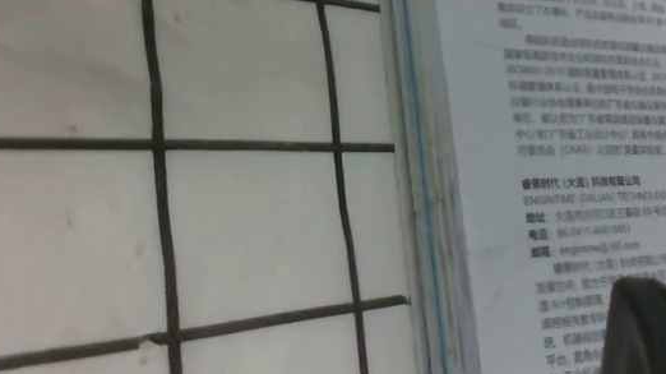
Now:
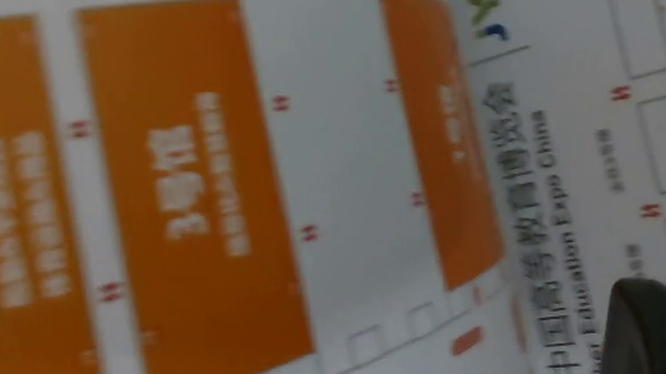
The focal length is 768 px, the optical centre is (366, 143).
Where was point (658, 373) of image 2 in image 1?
on the gripper
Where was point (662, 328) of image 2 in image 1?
on the gripper
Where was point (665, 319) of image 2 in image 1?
on the gripper
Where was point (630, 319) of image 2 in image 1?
on the gripper
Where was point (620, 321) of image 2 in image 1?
on the gripper
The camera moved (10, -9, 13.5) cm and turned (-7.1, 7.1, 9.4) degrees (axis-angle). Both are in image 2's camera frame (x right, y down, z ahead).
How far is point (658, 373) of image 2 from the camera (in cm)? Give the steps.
Match in image 1: it moves with the camera, so can't triangulate
Depth ≈ 8.4 cm
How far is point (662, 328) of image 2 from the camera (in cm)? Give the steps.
Match in image 1: it moves with the camera, so can't triangulate
Depth ≈ 9.3 cm
